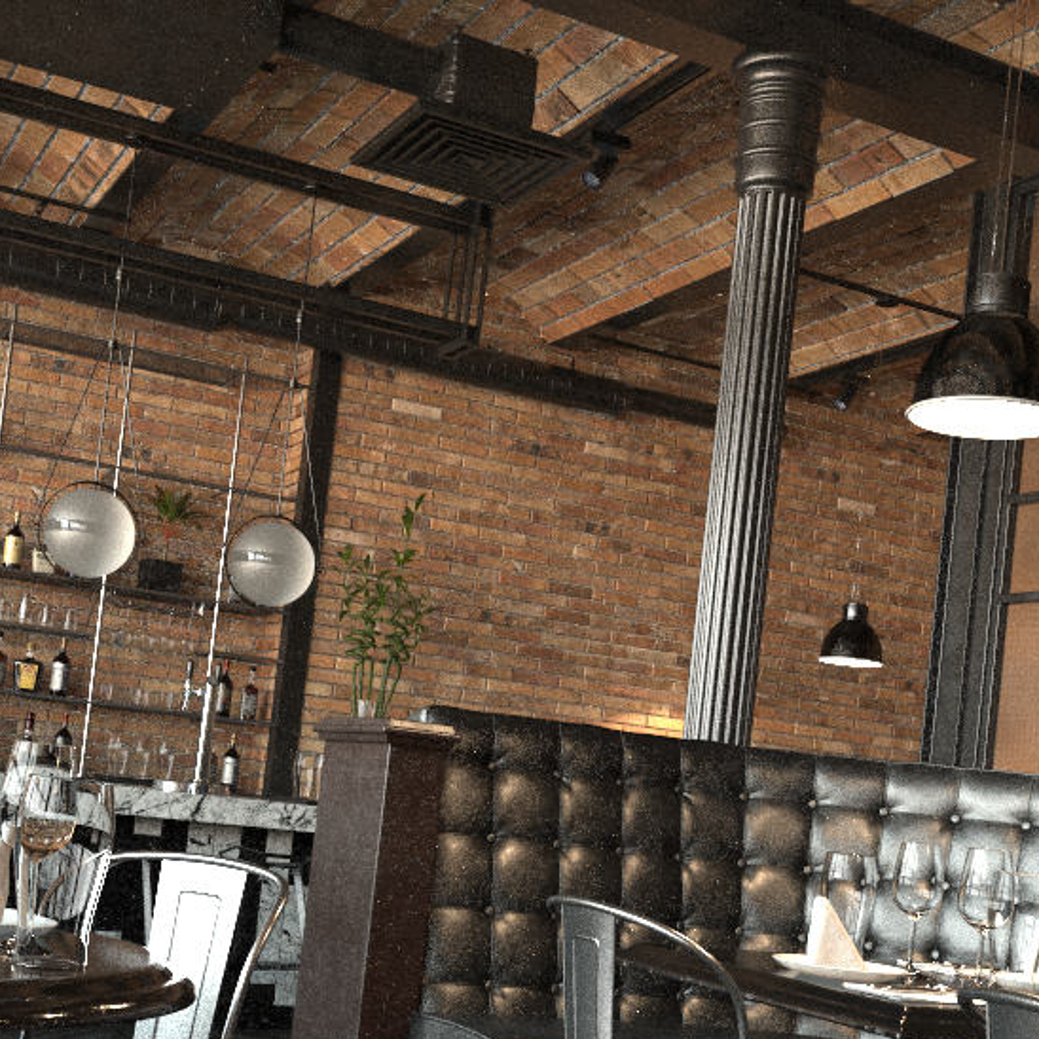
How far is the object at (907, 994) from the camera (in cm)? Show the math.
Endpoints: (845, 990), (958, 994)
True span ~ 18.0 cm
Apparent span = sqrt((958 - 845)**2 + (994 - 990)**2) = 113 px
Focal length ~ 1680 px
Distance = focal length * true span / apparent span = 1680 * 18.0 / 113 = 267.6 cm
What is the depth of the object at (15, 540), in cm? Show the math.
Endpoints: (15, 512), (15, 569)
True span ~ 27.1 cm
Apparent span = 569 - 512 = 57 px
Distance = focal length * true span / apparent span = 1680 * 27.1 / 57 = 798.7 cm
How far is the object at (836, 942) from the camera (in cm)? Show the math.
Endpoints: (818, 895), (903, 975)
True span ~ 20.3 cm
Apparent span = sqrt((903 - 818)**2 + (975 - 895)**2) = 117 px
Distance = focal length * true span / apparent span = 1680 * 20.3 / 117 = 291.5 cm
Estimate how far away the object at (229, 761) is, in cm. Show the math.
Endpoints: (230, 740), (230, 794)
True span ~ 27.3 cm
Apparent span = 794 - 740 = 54 px
Distance = focal length * true span / apparent span = 1680 * 27.3 / 54 = 849.3 cm
